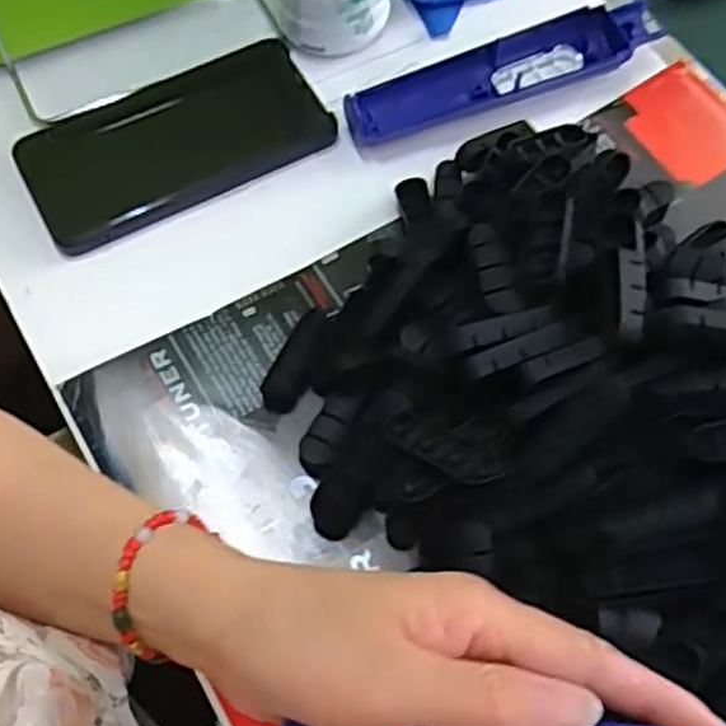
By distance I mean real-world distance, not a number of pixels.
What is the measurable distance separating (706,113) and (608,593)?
10.91 inches

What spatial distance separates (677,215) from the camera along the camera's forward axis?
41.3 cm

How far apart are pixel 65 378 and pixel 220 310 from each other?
7.9cm

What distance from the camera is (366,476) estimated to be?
33.2cm

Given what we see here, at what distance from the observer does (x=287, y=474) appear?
1.155 ft

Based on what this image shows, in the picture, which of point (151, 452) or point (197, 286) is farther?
point (197, 286)

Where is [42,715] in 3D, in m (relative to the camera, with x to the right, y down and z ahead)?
(-0.097, 0.107, 0.231)

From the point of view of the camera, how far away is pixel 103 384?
366 mm

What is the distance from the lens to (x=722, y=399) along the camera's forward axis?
0.294 metres

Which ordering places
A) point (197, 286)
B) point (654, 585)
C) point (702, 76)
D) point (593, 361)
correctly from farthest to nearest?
point (702, 76) > point (197, 286) > point (593, 361) > point (654, 585)

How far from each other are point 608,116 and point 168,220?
24.2cm

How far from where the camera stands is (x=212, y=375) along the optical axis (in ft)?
1.224

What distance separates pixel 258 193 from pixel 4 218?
0.426 ft

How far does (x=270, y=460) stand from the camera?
0.355m

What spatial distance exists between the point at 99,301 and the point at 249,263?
76mm

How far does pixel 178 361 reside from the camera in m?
0.375

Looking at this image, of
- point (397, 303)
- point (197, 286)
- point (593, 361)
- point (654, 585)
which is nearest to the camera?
point (654, 585)

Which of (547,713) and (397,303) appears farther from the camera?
(397,303)

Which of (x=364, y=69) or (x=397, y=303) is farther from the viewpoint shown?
(x=364, y=69)

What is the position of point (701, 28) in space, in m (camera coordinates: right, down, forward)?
(0.206, -0.202, 0.512)

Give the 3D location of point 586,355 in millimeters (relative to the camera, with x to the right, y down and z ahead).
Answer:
(87, -2, 312)

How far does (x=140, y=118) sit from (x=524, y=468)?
35.5 centimetres

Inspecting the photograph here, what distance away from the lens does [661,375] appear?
0.998 feet
